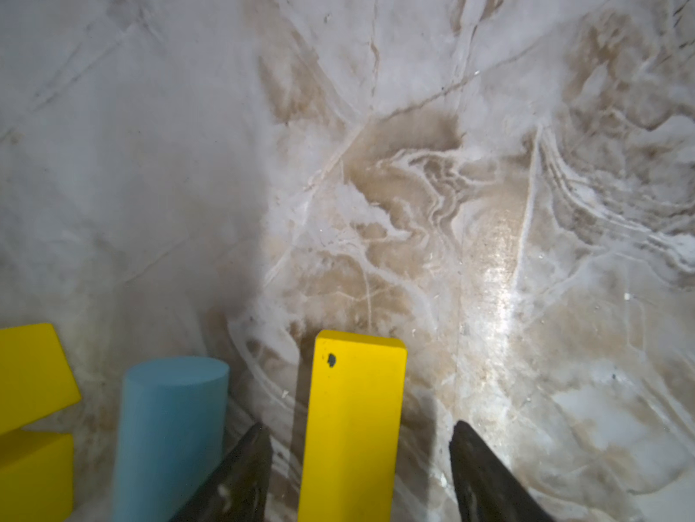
(1) From this vantage point, how far off is the light blue cylinder at <171, 433>? I need it in inches. Format: JSON
Solution: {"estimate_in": 3.3}
(2) Compute the depth of the surface at <22, 392> in camera coordinates. I need it in inches. Format: JSON
Solution: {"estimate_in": 3.8}
(3) What distance is the surface at <396, 346> from the camera at? I need it in inches. Format: JSON
Solution: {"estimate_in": 3.6}
(4) What is the depth value of the surface at <604, 222>? I need it in inches. Format: JSON
Solution: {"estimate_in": 4.0}
(5) How far does the camera sit from the surface at <360, 474>? I need it in inches. Format: JSON
Solution: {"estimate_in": 3.6}
(6) What's the z-distance of the surface at <300, 81> from the camera? I need it in inches. Format: JSON
Solution: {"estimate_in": 4.4}
